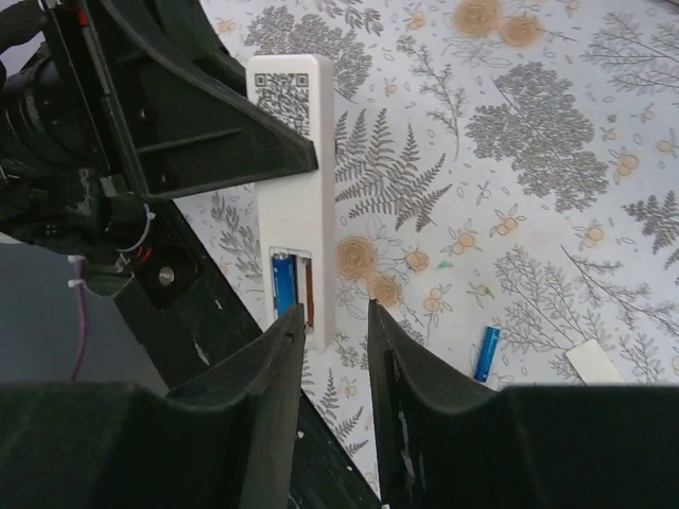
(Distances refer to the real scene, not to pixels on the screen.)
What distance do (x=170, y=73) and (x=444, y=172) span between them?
0.790 feet

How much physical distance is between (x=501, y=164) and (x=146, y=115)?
0.885ft

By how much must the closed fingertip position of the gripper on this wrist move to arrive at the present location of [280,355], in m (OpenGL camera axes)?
(-0.012, -0.003, 0.053)

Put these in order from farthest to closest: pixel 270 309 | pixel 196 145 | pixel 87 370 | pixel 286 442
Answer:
pixel 87 370
pixel 270 309
pixel 196 145
pixel 286 442

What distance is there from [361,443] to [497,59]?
349 mm

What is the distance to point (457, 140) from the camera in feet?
1.17

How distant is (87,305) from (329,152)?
422mm

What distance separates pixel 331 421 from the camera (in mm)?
368

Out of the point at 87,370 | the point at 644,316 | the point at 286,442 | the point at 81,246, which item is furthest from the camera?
the point at 87,370

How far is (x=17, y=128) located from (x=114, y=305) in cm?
29.2

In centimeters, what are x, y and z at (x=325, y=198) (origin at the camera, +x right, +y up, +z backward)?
(-0.7, 2.8, -19.4)

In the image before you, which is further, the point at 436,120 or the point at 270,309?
the point at 436,120

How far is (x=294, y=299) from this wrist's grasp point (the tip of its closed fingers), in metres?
0.07

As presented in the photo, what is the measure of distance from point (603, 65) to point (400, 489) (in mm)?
372

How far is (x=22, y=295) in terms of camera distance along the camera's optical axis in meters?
0.52

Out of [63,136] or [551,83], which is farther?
[551,83]

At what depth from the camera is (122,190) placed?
0.626ft

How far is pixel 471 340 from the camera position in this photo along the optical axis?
336 mm

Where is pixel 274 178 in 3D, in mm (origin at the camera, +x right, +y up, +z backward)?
(-31, 38, -196)

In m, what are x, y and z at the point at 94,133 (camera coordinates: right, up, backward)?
(-0.111, 0.057, -0.187)

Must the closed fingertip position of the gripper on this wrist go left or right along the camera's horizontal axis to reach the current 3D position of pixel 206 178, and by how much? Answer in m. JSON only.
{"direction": "left", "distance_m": 0.062}

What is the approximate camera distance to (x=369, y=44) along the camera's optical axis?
394mm

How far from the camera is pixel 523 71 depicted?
0.34 m

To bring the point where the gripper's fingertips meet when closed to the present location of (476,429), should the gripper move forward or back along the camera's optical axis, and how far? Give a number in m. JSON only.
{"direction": "back", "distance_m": 0.108}

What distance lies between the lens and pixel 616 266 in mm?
307

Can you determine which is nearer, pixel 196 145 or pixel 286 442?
pixel 286 442

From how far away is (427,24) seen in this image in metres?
0.38
